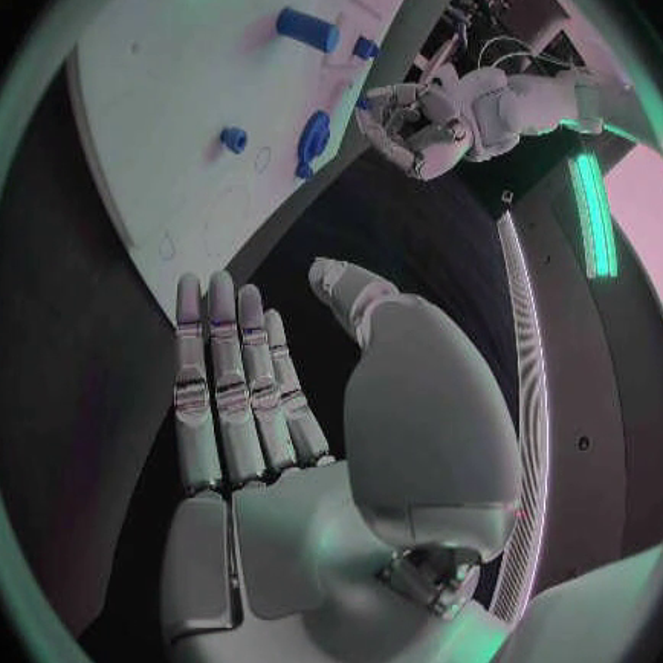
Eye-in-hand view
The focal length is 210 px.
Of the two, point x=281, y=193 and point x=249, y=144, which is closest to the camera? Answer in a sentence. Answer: The nearer one is point x=249, y=144.
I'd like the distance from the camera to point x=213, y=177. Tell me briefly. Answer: Close to 130 millimeters.
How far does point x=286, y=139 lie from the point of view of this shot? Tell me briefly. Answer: Estimated at 191 millimeters.
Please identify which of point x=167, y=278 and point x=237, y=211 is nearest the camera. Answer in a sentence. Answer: It looks like point x=167, y=278 is nearer.
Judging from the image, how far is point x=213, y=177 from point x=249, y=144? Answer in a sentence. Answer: It comes to 43 millimeters.
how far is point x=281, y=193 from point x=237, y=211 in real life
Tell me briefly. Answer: ~99 millimeters
